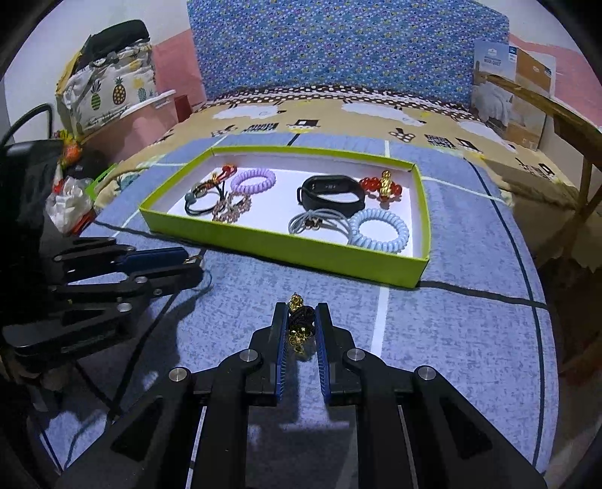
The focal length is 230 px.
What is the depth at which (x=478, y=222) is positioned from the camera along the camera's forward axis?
0.657ft

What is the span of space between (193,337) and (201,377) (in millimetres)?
84

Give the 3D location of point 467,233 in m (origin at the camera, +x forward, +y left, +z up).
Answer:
(0.191, -0.171, 0.020)

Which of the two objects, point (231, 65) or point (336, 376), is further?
point (231, 65)

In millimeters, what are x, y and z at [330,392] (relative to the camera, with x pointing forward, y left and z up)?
(64, -10, -45)

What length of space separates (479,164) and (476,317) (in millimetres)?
553

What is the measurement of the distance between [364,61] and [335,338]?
1411 mm

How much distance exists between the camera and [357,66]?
37.28 inches

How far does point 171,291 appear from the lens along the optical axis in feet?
0.43

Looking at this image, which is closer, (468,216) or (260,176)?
(468,216)

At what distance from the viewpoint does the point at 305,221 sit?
0.20 m

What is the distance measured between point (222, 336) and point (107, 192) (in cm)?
81.4

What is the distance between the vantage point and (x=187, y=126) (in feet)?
2.63

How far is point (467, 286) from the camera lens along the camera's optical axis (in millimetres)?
151

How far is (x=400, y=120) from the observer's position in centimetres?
68.6

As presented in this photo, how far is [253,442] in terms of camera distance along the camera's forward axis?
9.5 centimetres

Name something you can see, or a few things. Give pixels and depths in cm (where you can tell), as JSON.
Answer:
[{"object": "yellow cloth", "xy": [339, 113], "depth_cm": 72.9}, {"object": "pink container", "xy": [132, 124], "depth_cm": 72.5}, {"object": "blue floral-patterned cushion", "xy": [339, 49]}, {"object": "pineapple-print bag", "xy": [109, 90]}]

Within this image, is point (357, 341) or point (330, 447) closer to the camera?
point (330, 447)
